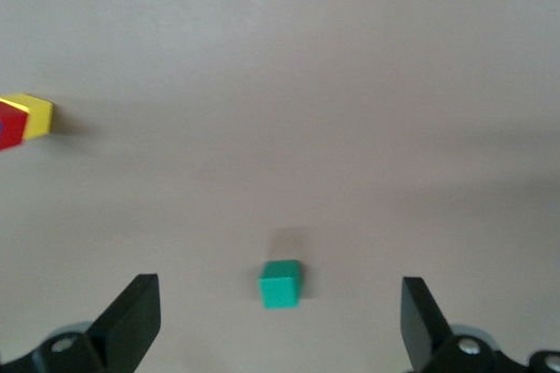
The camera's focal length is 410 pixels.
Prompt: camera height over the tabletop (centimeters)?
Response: It's 55.8 cm up.

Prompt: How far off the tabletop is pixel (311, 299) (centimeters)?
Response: Its height is 0.0 cm.

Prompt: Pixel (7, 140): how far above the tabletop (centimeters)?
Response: Its height is 8.2 cm.

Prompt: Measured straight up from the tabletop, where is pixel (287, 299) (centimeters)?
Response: It's 5.0 cm up.

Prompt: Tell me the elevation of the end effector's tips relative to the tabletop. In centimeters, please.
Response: I'd estimate 41.5 cm.

